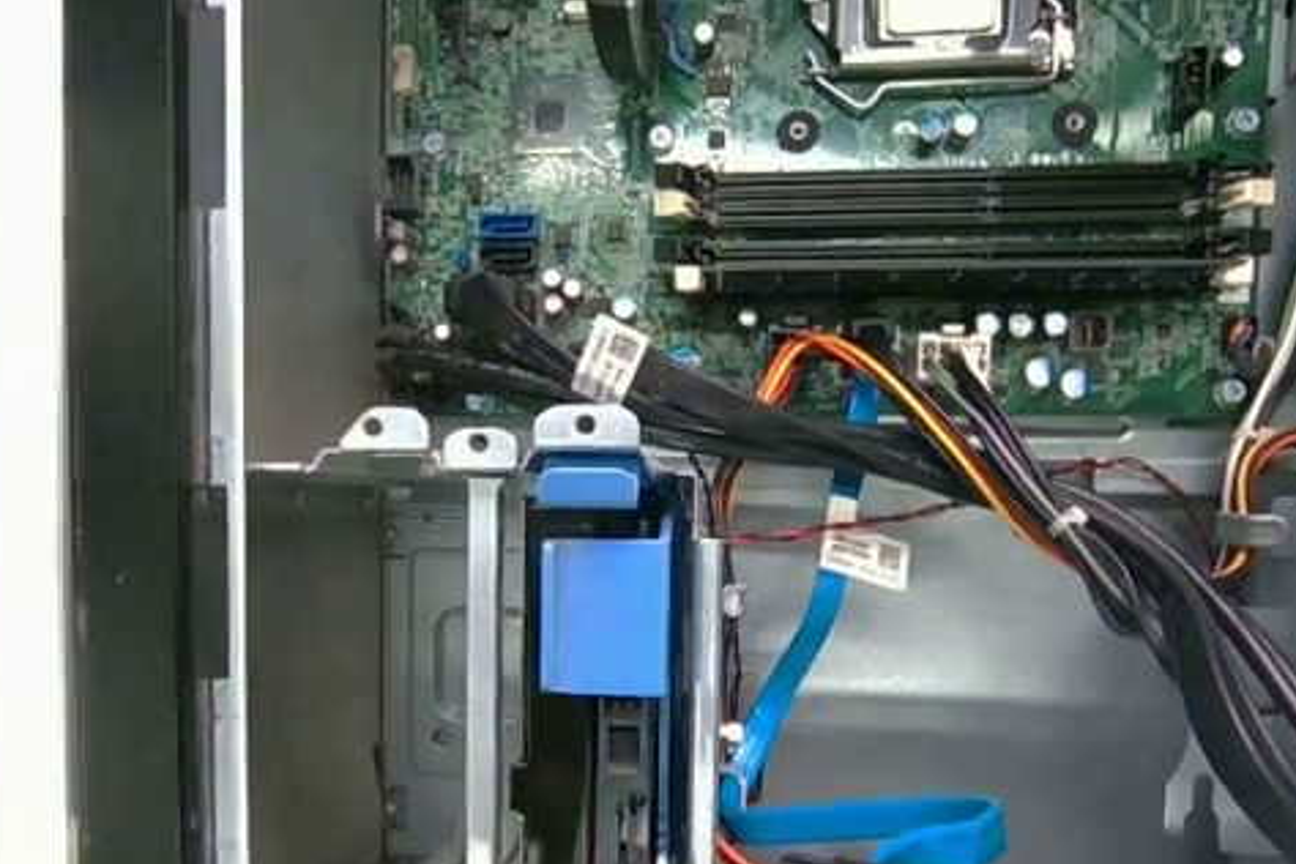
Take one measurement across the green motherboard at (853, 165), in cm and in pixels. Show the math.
Real size ~ 24.1 cm
Edges: (392, 165), (1261, 165)
Size in the image = 1261 - 392 = 869 px
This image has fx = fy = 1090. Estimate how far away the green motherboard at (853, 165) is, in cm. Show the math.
Distance = focal length * real size / size in the image = 1090 * 24.1 / 869 = 30.2 cm
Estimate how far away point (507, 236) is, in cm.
31.4
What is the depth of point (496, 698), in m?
0.189
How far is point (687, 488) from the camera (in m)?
0.192
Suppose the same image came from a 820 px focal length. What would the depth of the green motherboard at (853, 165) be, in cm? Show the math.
Distance = focal length * real size / size in the image = 820 * 24.1 / 869 = 22.7 cm
